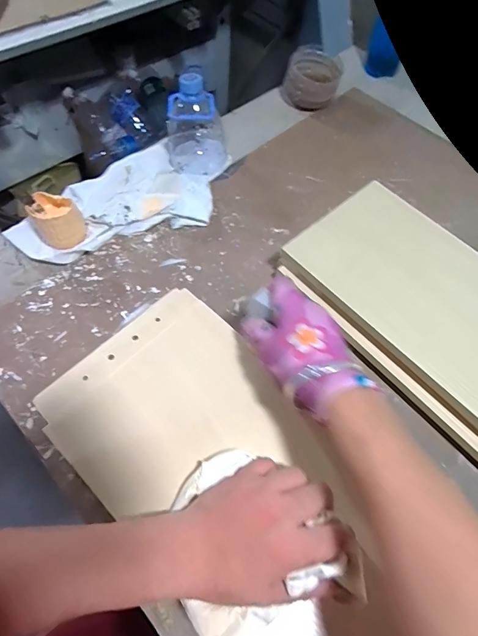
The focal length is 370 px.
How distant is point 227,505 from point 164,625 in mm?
168

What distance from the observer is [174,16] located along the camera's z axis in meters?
1.096

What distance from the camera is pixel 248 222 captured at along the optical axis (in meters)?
0.569

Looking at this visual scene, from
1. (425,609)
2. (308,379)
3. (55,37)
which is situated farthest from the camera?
(55,37)

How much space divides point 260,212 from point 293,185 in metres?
0.089

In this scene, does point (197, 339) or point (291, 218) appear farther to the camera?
point (291, 218)

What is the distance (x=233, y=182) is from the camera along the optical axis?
0.615m

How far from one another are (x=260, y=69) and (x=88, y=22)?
0.841 meters

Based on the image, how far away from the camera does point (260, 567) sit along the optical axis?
254 millimetres

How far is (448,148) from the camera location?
68.2cm

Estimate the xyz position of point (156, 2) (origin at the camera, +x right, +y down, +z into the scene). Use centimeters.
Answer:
(-22.4, -85.6, 99.5)

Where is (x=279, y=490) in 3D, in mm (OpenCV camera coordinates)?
(31, 131, 280)

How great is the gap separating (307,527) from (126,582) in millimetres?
130

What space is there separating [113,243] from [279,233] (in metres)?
0.248

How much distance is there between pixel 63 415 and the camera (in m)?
0.342

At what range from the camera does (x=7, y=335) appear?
457 millimetres

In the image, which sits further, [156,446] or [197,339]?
[197,339]

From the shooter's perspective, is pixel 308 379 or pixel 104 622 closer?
pixel 308 379

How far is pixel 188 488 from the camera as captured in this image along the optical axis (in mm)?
304

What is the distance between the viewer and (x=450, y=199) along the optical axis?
0.633 meters

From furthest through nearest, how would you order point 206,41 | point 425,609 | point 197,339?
point 206,41, point 197,339, point 425,609

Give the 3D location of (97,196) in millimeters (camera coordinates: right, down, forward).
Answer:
(-210, -180, 546)

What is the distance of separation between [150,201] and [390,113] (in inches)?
21.02
